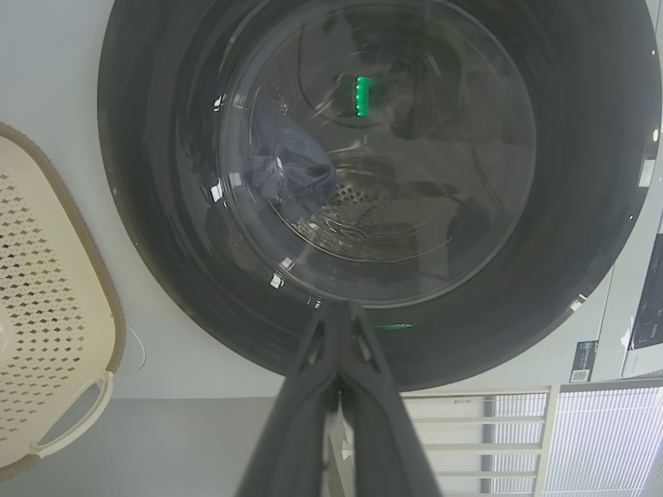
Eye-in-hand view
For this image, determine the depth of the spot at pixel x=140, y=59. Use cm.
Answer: 32.8
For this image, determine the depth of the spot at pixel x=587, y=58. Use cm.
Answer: 28.8
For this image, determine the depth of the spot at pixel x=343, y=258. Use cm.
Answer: 42.6
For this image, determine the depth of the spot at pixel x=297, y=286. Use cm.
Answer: 42.2
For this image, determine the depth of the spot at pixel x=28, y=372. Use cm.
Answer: 44.3
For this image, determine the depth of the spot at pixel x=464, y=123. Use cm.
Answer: 35.4
